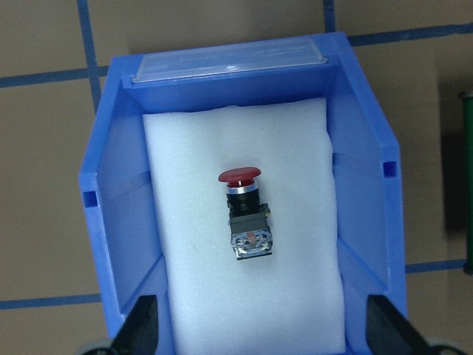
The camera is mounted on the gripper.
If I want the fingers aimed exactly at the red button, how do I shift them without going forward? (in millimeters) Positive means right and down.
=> [-12, -44]
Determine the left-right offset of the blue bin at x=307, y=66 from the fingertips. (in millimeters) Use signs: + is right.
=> 42
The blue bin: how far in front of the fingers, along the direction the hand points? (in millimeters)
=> 130
